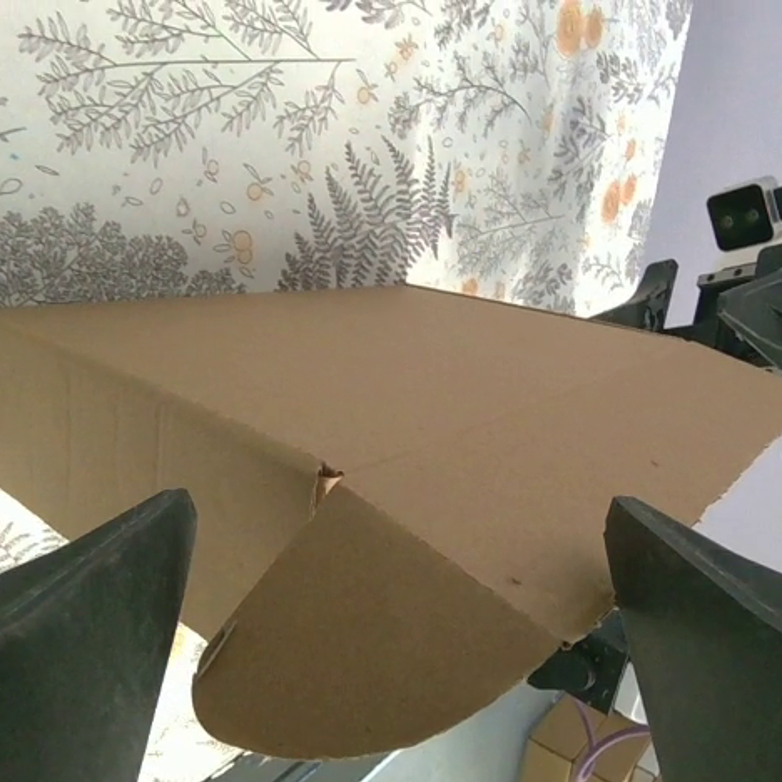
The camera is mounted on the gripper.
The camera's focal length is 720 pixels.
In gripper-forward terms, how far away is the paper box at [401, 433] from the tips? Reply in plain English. The paper box at [401, 433] is 3.0cm ahead.
